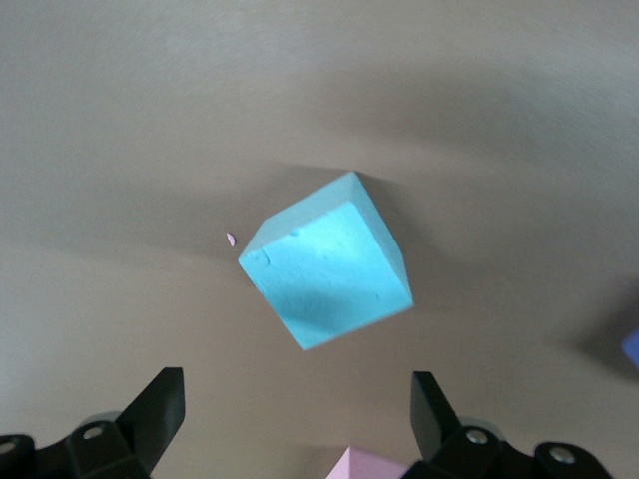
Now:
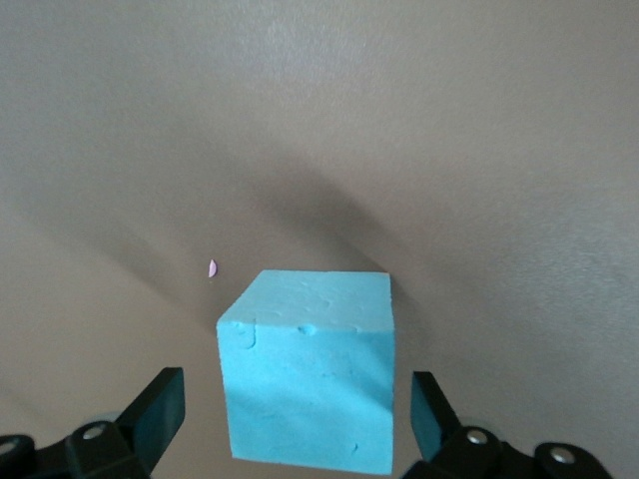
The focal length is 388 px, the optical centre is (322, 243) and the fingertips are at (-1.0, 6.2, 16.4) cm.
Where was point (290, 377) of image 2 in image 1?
[304, 270]
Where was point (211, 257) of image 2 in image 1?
[226, 231]
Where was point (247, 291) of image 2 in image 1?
[255, 235]
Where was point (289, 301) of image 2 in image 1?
[282, 224]
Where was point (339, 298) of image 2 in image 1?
[316, 203]
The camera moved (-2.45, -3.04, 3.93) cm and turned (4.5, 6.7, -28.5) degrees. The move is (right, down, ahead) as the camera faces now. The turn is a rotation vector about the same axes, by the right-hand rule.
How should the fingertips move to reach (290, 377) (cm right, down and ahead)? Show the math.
Match in image 1: (304, 270)
Lens distortion: small
Without the rotation = (304, 270) rotated by (-4.5, -6.7, 28.5) degrees = (241, 277)
Shift in y = 277 - 377 = -100 px
Pixels from centre = 277 - 243 = 34 px
Depth = (focal length * move down - pixels from centre * move ahead) / shift = (388 * (-3.04) - 34 * 3.93) / (-100) = (-1179.52 - 133.62) / (-100) = -1313.14 / (-100) = 13.1 cm
Right of the camera = (x - centre x) * depth / focal length = (290 - 322) * 13.1 / 388 = -1.1 cm
Down from the camera = (y - centre y) * depth / focal length = (377 - 243) * 13.1 / 388 = 4.5 cm
From the fingertips = (right, down, depth) - fingertips = (-1.1, 4.5, 13.1) - (-1.0, 6.2, 16.4) = (-0.1, -1.7, -3.3) cm
Would the fingertips close on that exact spot? no
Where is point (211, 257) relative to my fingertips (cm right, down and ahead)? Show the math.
Match in image 1: (226, 231)
Lens distortion: small
Without the rotation = (226, 231) rotated by (-4.5, -6.7, 28.5) degrees = (189, 203)
Shift in y = 203 - 257 = -54 px
Pixels from centre = 203 - 243 = -40 px
Depth = (focal length * move down - pixels from centre * move ahead) / shift = (388 * (-3.04) - (-40) * 3.93) / (-54) = (-1179.52 - (-157.2)) / (-54) = -1022.32 / (-54) = 18.9 cm
Right of the camera = (x - centre x) * depth / focal length = (211 - 322) * 18.9 / 388 = -5.4 cm
Down from the camera = (y - centre y) * depth / focal length = (257 - 243) * 18.9 / 388 = 0.7 cm
From the fingertips = (right, down, depth) - fingertips = (-5.4, 0.7, 18.9) - (-1.0, 6.2, 16.4) = (-4.4, -5.5, 2.5) cm
Would the fingertips close on that exact spot? no
